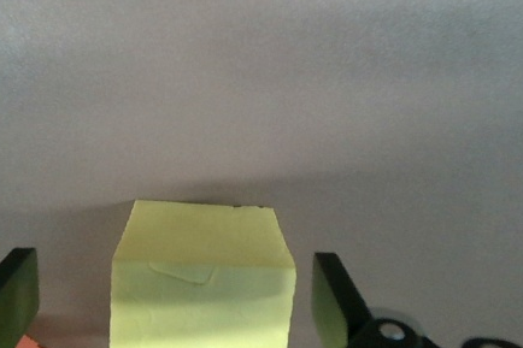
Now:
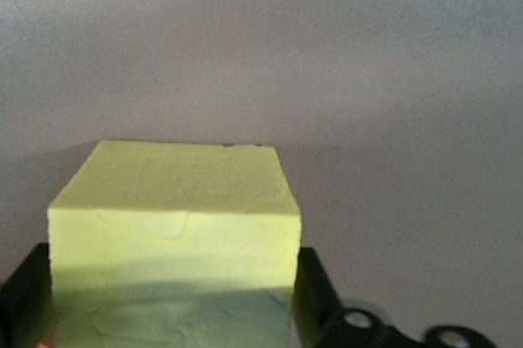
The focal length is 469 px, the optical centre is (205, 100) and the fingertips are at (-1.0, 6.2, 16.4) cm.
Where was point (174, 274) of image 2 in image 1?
[202, 315]
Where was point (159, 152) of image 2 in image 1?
[184, 211]
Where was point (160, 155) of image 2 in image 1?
[186, 215]
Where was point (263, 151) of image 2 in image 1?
[264, 212]
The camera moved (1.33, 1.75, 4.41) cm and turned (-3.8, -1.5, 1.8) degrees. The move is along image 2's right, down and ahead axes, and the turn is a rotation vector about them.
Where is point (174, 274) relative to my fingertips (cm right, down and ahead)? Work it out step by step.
Match in image 1: (202, 315)
Lens distortion: small
Corrected for the turn = (202, 315) rotated by (3.8, 1.5, -1.8) degrees = (220, 278)
Shift in x = 220 - 174 = 46 px
Pixels from centre = 220 - 205 = 15 px
Depth = (focal length × move right - pixels from centre × move ahead) / shift = (469 × 1.33 - 15 × 4.41) / 46 = (623.77 - 66.15) / 46 = 557.62 / 46 = 12.1 cm
Right of the camera = (x - centre x) × depth / focal length = (174 - 205) × 12.1 / 469 = -0.8 cm
Down from the camera = (y - centre y) × depth / focal length = (274 - 100) × 12.1 / 469 = 4.5 cm
From the fingertips = (right, down, depth) - fingertips = (-0.8, 4.5, 12.1) - (-1.0, 6.2, 16.4) = (0.2, -1.7, -4.3) cm
Between the fingers? no
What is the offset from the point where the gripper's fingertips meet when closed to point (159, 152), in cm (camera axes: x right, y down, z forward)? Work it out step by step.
Match in image 1: (184, 211)
Lens distortion: small
Corrected for the turn = (184, 211) rotated by (3.8, 1.5, -1.8) degrees = (199, 179)
Shift in x = 199 - 159 = 40 px
Pixels from centre = 199 - 205 = -6 px
Depth = (focal length × move right - pixels from centre × move ahead) / shift = (469 × 1.33 - (-6) × 4.41) / 40 = (623.77 - (-26.46)) / 40 = 650.23 / 40 = 16.3 cm
Right of the camera = (x - centre x) × depth / focal length = (159 - 205) × 16.3 / 469 = -1.6 cm
Down from the camera = (y - centre y) × depth / focal length = (152 - 100) × 16.3 / 469 = 1.8 cm
From the fingertips = (right, down, depth) - fingertips = (-1.6, 1.8, 16.3) - (-1.0, 6.2, 16.4) = (-0.6, -4.4, -0.1) cm
Between the fingers? no
